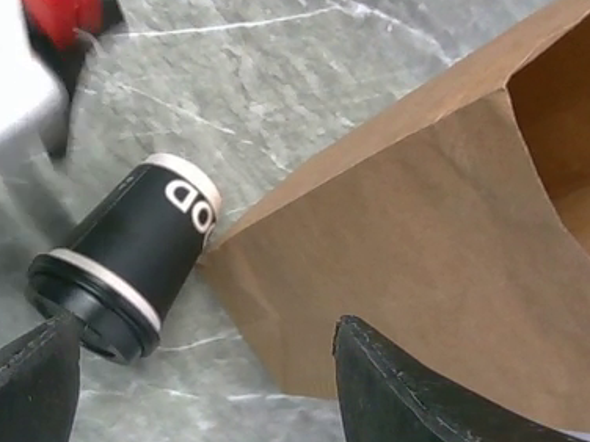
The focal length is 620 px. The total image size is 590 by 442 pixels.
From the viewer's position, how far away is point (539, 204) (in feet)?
0.562

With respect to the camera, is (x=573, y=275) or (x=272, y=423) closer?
(x=573, y=275)

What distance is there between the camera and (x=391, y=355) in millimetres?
117

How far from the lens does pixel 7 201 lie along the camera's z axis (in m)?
0.390

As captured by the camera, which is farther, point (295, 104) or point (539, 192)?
point (295, 104)

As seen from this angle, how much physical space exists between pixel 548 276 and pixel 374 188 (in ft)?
0.229

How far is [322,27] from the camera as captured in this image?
0.526 metres

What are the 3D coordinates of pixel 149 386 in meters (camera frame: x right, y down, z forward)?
(-0.099, 0.113, 0.409)

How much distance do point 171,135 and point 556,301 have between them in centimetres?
32.1

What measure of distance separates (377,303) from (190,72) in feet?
0.875

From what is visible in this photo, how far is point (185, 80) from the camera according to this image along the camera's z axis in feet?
1.517

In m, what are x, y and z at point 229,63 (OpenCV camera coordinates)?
(-0.051, -0.121, 0.481)

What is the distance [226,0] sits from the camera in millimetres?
490

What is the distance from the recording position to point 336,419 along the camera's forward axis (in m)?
0.466

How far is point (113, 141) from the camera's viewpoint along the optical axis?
0.429m

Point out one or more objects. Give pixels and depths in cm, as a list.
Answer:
- counter (342, 8): 53.8 cm
- lidded black coffee cup (126, 256): 33.9 cm
- brown paper bag (421, 228): 22.3 cm

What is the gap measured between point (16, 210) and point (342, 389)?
1.045 feet
